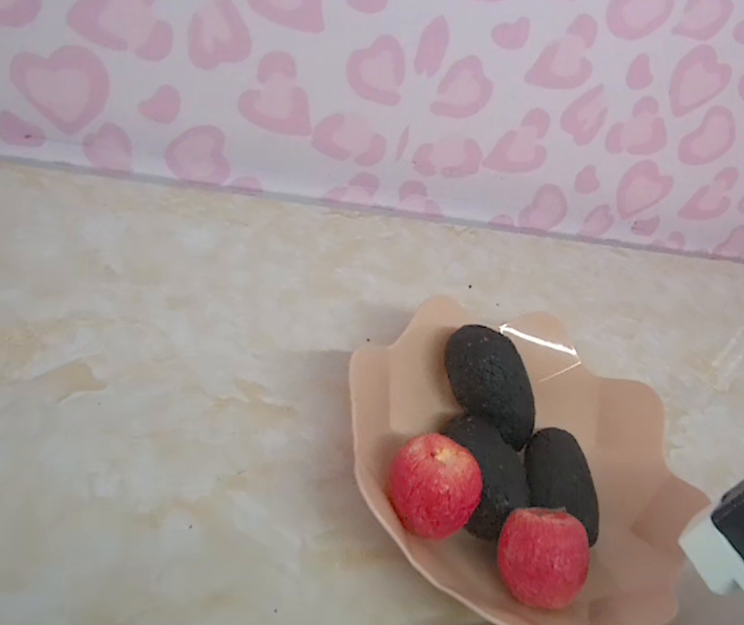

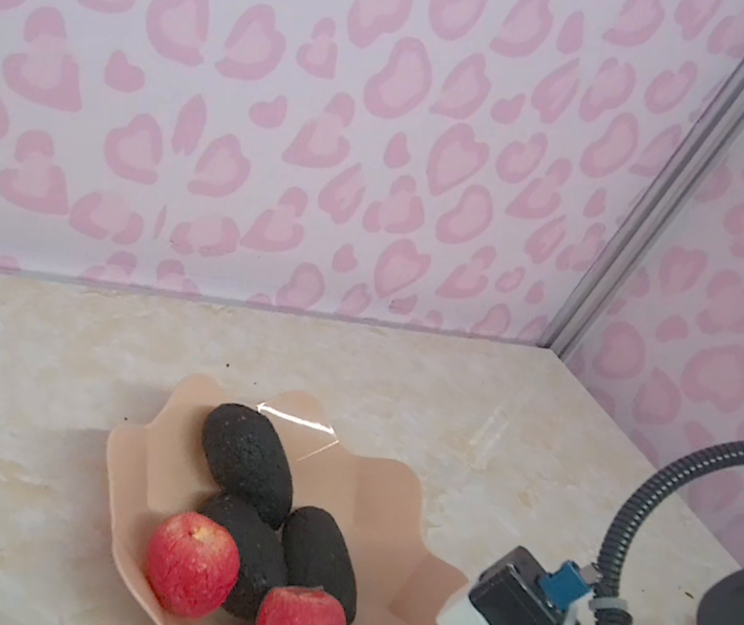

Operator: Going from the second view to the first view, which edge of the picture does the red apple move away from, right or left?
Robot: left
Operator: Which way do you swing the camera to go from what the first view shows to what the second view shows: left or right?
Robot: right
